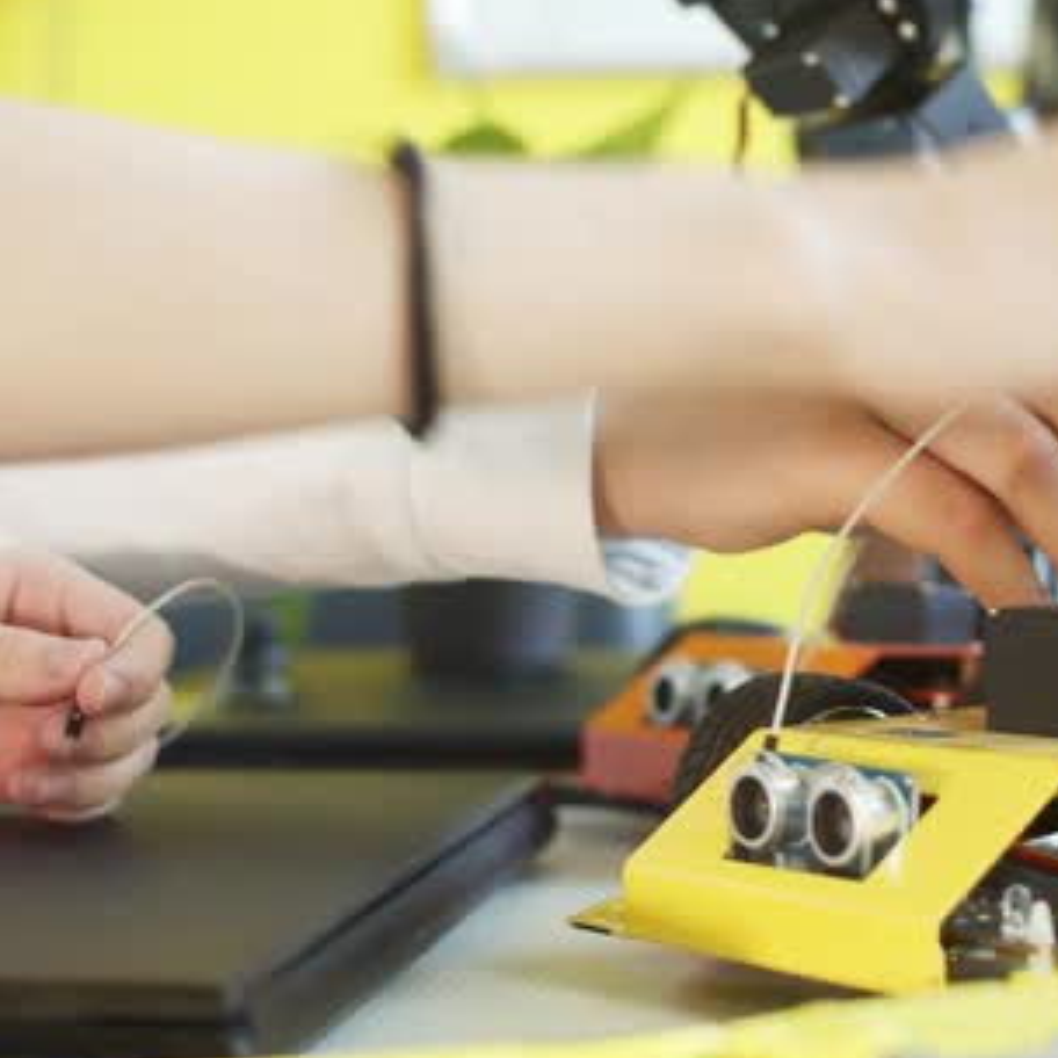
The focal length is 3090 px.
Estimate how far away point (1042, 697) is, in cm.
66.0
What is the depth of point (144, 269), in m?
0.598
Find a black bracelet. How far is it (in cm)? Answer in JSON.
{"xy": [419, 290], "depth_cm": 60.4}
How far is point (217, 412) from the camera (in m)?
0.608
